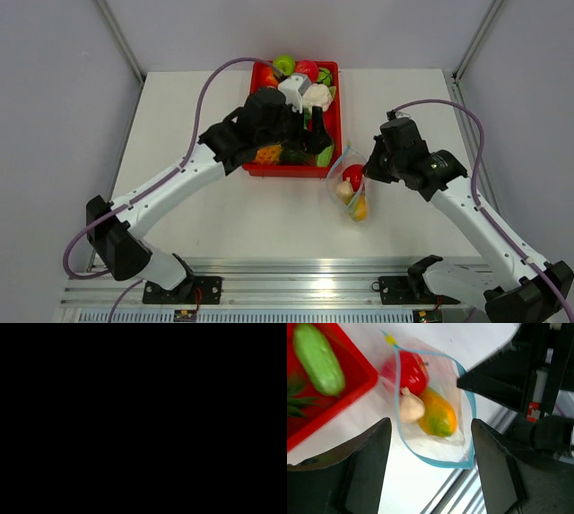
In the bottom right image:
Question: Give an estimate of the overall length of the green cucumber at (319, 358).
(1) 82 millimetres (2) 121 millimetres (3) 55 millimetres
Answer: 2

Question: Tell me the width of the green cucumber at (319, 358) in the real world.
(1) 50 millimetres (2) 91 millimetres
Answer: 1

